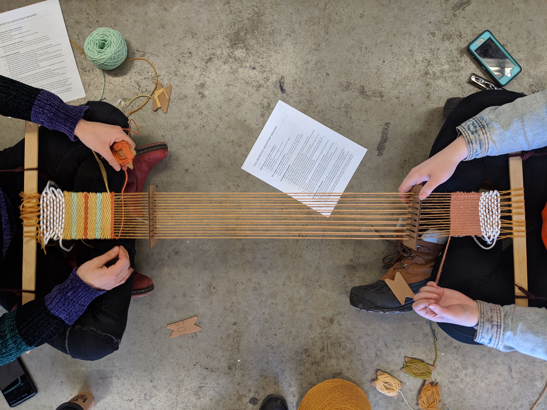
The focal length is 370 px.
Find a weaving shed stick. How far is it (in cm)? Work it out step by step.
Pixel: (29, 229)
Opposite edges: (28, 301), (31, 122)
Size in pixels = sqrt((31 - 28)^2 + (301 - 122)^2) = 179 px
True size: about 40.2 cm
Depth = focal length * true size / size in pixels = 370 * 40.2 / 179 = 83.1 cm
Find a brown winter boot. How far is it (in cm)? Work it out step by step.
Pixel: (409, 272)
Opposite edges: (360, 309), (445, 244)
Size in pixels = sqrt((445 - 360)^2 + (309 - 244)^2) = 107 px
True size: about 27.5 cm
Depth = focal length * true size / size in pixels = 370 * 27.5 / 107 = 95.1 cm
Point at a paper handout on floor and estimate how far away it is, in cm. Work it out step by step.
Pixel: (303, 158)
Opposite edges: (260, 134), (348, 182)
Size in pixels = sqrt((348 - 260)^2 + (182 - 134)^2) = 100 px
True size: about 28.3 cm
Depth = focal length * true size / size in pixels = 370 * 28.3 / 100 = 104.7 cm
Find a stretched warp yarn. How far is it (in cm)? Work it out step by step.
Pixel: (255, 215)
Opposite edges: (21, 215), (523, 211)
Size in pixels = sqrt((523 - 21)^2 + (215 - 211)^2) = 502 px
True size: about 125.9 cm
Depth = focal length * true size / size in pixels = 370 * 125.9 / 502 = 92.8 cm
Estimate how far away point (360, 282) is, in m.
1.022
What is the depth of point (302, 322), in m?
1.013
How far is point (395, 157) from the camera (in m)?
1.030
